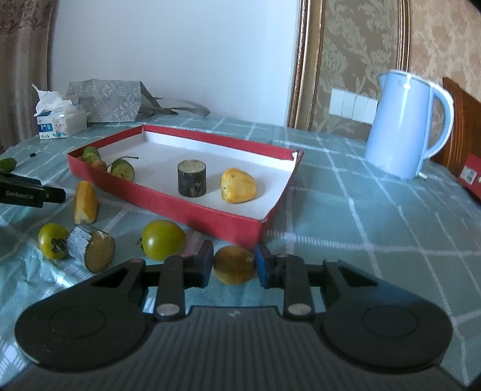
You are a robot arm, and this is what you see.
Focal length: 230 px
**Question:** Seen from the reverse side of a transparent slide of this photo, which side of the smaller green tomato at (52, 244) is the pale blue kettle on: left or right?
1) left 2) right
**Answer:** 1

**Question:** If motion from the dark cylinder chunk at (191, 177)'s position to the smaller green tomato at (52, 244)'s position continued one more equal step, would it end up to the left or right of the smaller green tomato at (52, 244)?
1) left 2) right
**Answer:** 1

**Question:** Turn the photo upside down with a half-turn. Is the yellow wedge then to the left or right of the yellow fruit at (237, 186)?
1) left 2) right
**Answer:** 2

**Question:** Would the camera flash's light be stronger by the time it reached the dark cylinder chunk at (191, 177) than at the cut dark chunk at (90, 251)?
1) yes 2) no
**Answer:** 2

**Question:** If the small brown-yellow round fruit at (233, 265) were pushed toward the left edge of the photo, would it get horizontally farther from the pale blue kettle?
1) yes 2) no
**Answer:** 1

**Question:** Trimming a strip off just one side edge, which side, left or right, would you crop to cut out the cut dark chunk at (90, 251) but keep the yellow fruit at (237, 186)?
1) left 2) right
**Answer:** 1

